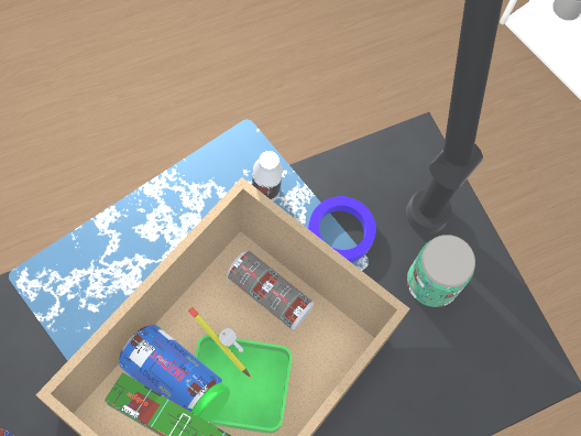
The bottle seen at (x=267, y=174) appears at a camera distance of 4.4 ft.
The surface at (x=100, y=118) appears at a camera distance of 7.3 ft.
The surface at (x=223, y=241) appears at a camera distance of 4.4 ft.
